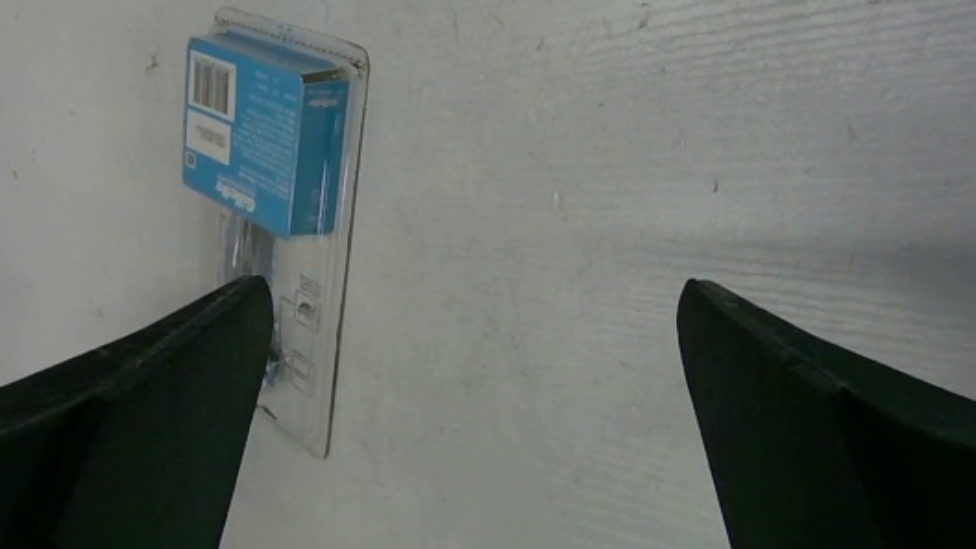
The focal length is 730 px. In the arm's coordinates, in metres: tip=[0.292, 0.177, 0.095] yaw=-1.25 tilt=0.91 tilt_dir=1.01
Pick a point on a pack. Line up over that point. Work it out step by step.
Pack: at (267, 148)
Going straight down, the gripper lands at: (658, 204)
Error right in the picture ~ -0.160 m
Error up in the picture ~ 0.004 m
Picture right, in the arm's axes = (cos(yaw), sin(yaw)) = (cos(-1.25), sin(-1.25)) = (0.315, -0.949)
Picture up, in the arm's axes = (-sin(yaw), cos(yaw)) = (0.949, 0.315)
Move = error right * picture right + error up * picture up = -0.160 * (0.315, -0.949) + 0.004 * (0.949, 0.315) = (-0.047, 0.153) m
New position = tip + move = (0.292, 0.177) + (-0.047, 0.153) = (0.245, 0.330) m
Distance to move = sqrt((-0.047)**2 + 0.153**2) = 0.160 m
Lined up already (within 0.02 m)? 0.160 >= 0.02, so no
